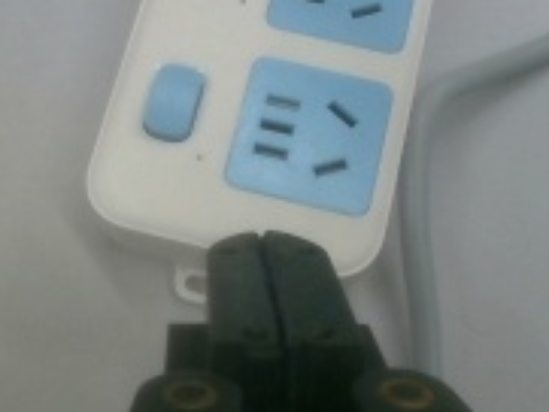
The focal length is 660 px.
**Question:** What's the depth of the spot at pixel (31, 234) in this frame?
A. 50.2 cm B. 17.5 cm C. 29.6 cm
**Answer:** B

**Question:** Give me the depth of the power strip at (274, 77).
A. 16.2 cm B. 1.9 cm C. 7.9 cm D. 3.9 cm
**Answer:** A

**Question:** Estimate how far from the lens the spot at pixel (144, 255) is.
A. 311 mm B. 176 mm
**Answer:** B

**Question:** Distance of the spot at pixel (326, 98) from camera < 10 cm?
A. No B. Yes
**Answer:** A

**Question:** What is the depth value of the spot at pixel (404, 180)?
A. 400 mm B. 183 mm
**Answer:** B

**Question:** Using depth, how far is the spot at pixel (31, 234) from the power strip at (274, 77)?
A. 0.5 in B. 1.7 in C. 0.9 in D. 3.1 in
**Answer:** D

